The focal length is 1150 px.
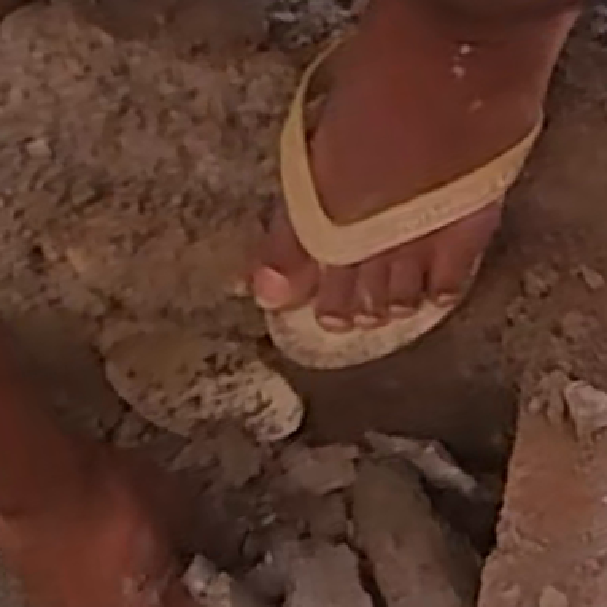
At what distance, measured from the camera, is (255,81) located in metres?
0.582

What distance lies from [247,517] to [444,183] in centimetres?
26.8

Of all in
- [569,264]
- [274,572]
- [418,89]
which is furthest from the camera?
[274,572]

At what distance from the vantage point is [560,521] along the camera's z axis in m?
0.487

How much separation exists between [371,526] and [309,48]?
0.255 meters

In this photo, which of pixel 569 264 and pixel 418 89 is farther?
pixel 569 264

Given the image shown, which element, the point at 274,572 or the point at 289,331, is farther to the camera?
the point at 274,572

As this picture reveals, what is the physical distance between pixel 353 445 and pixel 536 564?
0.679 feet

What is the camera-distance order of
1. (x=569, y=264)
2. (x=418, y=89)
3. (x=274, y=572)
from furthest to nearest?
(x=274, y=572) > (x=569, y=264) > (x=418, y=89)

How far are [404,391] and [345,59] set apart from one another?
0.627ft

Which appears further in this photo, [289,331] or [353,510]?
[353,510]

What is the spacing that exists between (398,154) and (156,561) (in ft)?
0.749

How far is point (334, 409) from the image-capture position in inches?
25.78

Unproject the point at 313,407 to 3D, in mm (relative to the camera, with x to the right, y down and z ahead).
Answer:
(6, 59, 658)

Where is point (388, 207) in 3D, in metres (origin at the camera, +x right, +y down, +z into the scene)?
(0.038, -0.043, 0.515)

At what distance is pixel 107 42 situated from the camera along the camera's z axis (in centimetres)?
60.3

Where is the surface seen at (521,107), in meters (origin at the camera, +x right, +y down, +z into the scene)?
(0.099, -0.088, 0.515)

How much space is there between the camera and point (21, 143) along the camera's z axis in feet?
2.110

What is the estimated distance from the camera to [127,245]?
607 mm

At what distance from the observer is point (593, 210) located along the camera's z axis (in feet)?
1.848

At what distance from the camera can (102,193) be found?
62.9 centimetres

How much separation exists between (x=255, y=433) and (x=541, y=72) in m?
0.288

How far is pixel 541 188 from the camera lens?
55.6 cm
